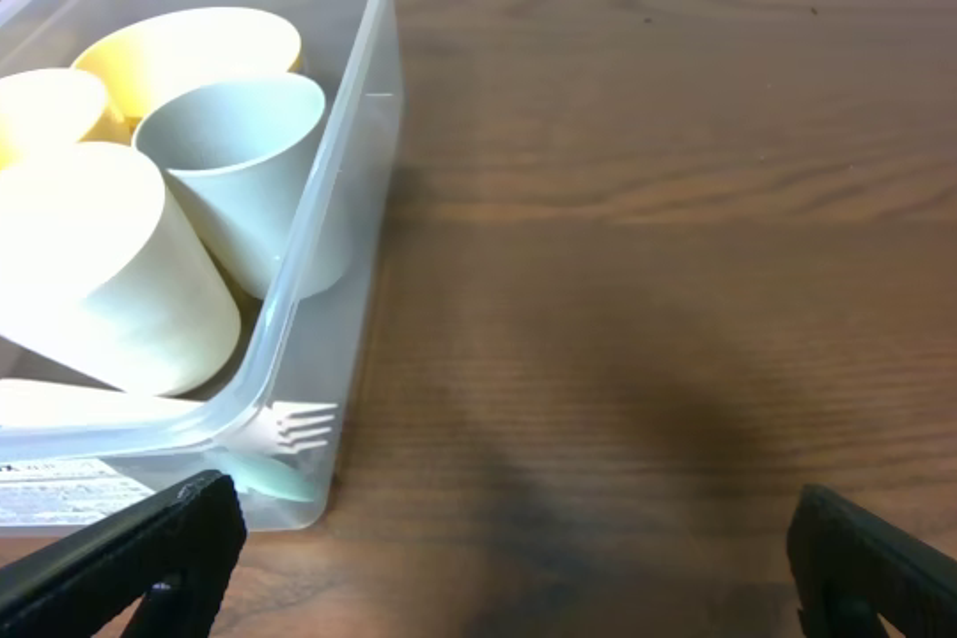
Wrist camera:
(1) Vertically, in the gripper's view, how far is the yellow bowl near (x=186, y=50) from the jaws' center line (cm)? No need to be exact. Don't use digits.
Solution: Seven centimetres up
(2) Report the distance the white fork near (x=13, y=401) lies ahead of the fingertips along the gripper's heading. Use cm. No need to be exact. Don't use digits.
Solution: Twelve centimetres
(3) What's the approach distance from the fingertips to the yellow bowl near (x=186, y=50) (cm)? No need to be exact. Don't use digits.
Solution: Twenty-nine centimetres
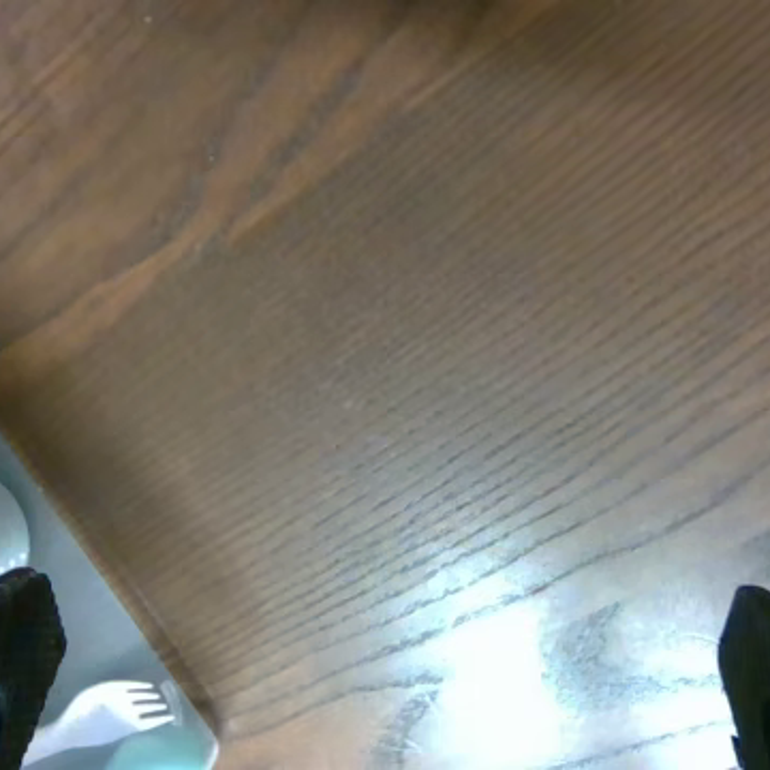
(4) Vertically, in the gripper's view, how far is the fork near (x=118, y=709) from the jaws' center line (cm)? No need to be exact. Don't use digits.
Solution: Eighteen centimetres down
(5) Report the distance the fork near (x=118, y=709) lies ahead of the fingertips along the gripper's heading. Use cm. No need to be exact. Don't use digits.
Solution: Fourteen centimetres
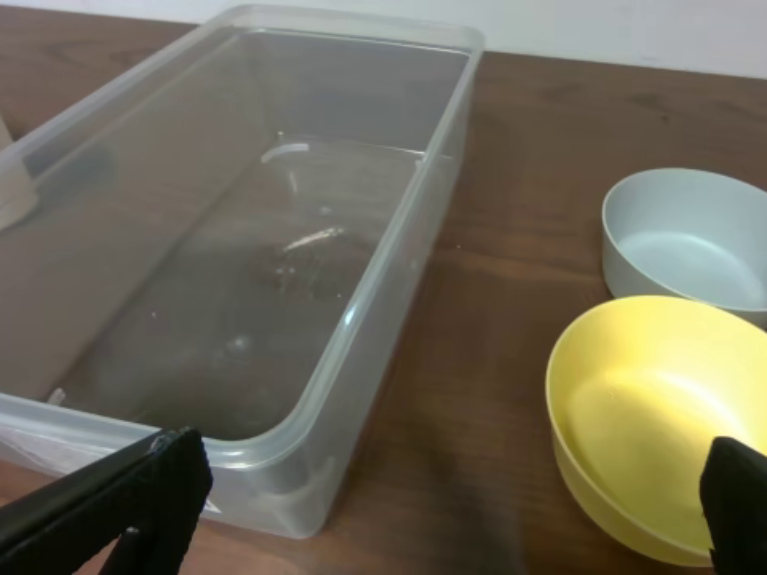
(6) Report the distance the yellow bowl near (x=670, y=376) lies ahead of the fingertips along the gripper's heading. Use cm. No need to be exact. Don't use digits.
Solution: Fifteen centimetres
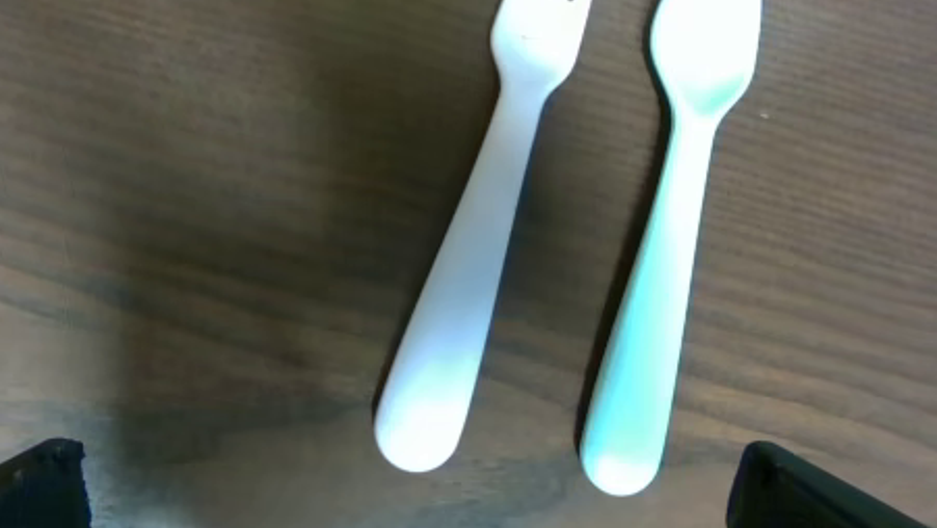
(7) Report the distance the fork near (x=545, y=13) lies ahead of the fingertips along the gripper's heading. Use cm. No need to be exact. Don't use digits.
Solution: Thirteen centimetres
